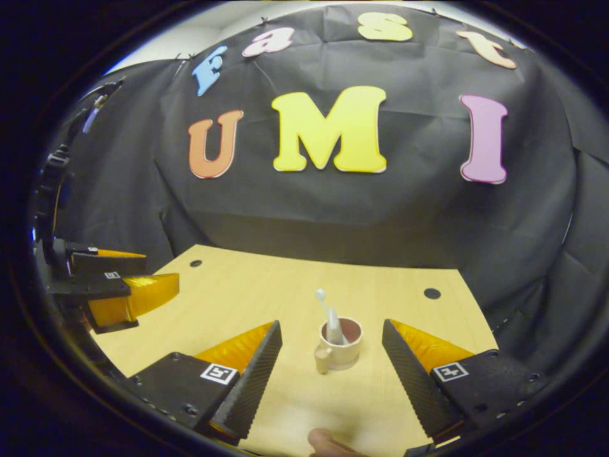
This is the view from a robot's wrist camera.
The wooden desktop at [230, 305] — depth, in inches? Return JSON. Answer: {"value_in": 19.6}
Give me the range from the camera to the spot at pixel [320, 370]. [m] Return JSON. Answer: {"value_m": 0.284}
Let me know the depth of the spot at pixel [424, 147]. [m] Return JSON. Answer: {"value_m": 0.445}
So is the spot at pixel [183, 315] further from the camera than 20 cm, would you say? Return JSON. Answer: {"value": true}
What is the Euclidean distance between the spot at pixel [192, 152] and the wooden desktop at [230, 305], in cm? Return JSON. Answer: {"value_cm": 74.8}
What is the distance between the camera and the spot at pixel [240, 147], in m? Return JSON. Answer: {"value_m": 0.687}
